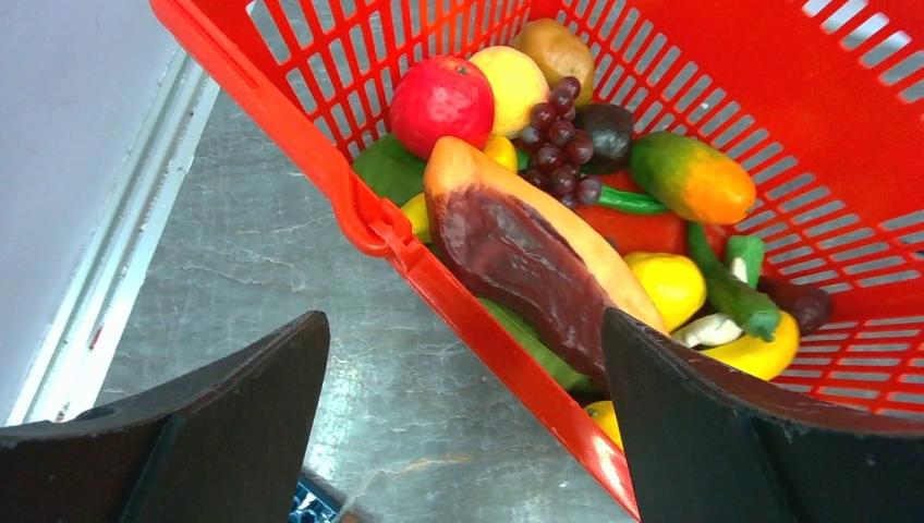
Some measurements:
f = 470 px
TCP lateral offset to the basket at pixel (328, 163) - left by 4.8 cm
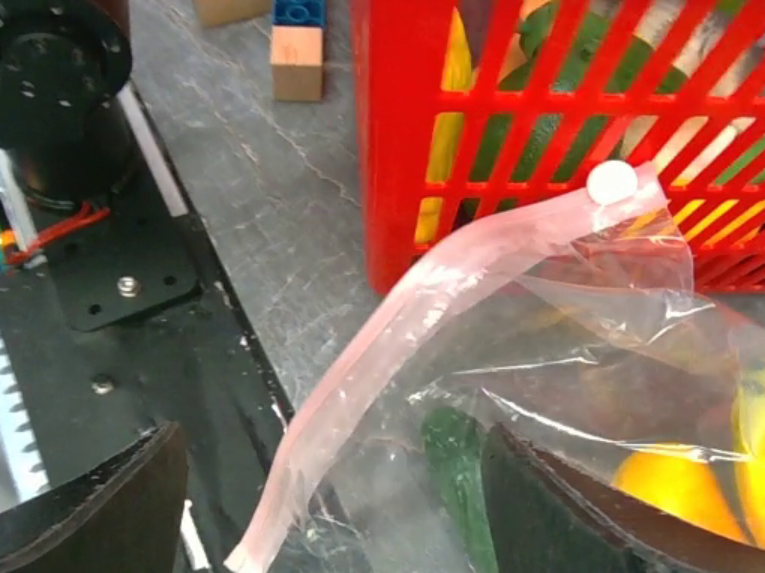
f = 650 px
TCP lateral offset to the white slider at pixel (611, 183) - right by 9.4 cm
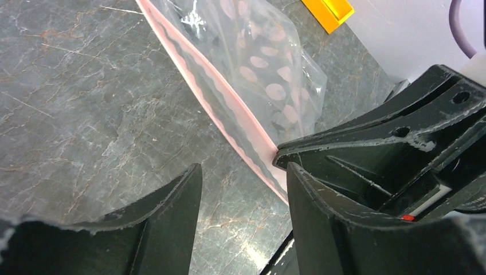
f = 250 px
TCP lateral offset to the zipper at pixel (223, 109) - left by 1.3 cm
